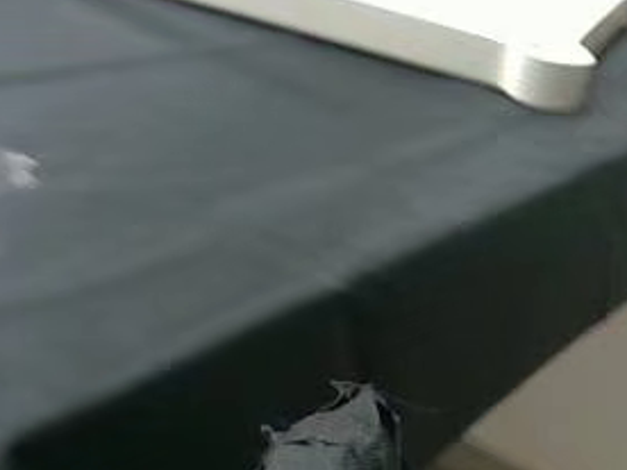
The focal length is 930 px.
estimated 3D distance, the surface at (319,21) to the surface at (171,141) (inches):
9.4
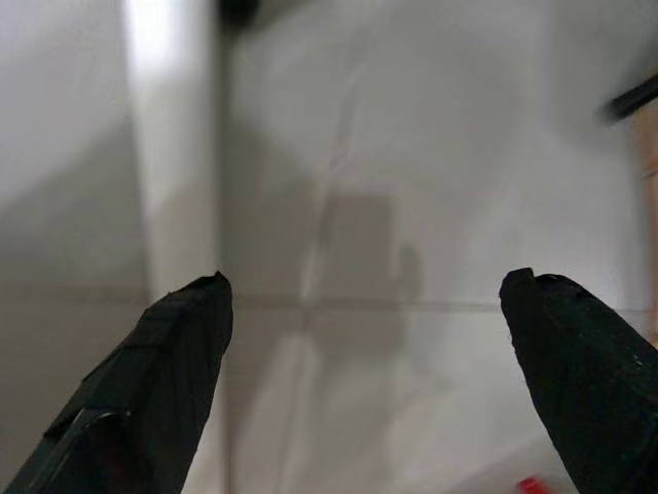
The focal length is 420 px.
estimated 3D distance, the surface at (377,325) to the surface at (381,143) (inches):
5.0
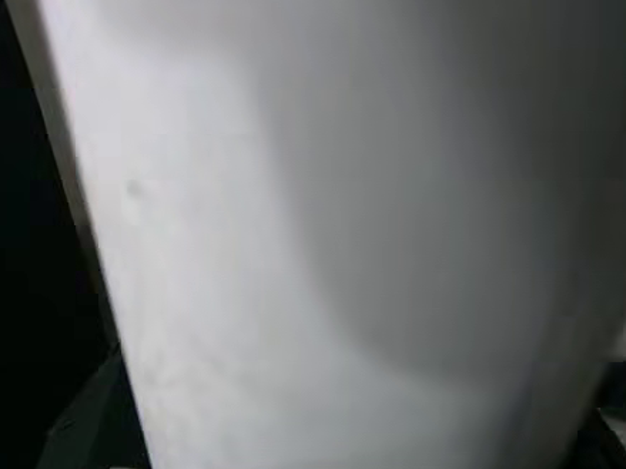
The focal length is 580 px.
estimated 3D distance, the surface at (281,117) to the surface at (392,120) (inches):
0.3
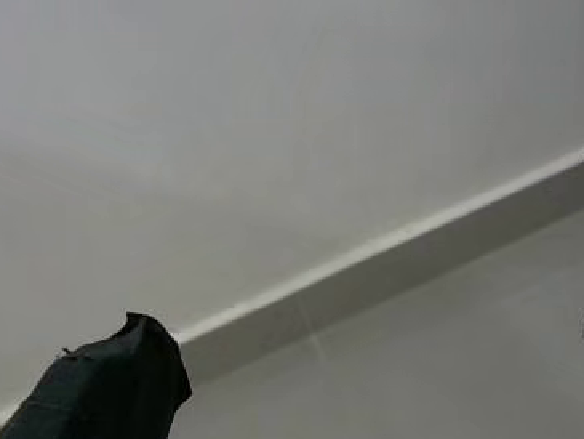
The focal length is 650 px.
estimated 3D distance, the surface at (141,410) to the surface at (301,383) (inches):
26.9
